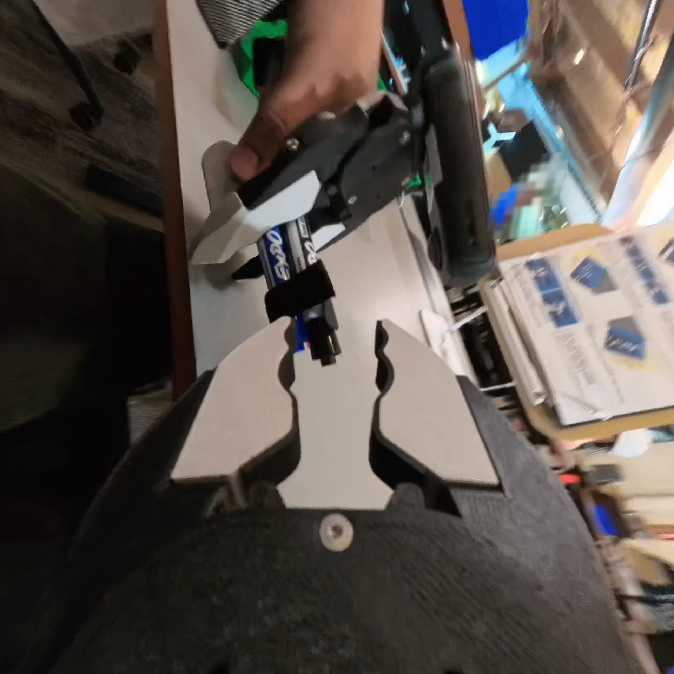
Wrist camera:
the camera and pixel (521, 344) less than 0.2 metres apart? no
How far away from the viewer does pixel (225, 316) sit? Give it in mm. 204 millimetres
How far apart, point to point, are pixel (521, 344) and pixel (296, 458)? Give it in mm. 502 millimetres
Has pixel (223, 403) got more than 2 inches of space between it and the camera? yes
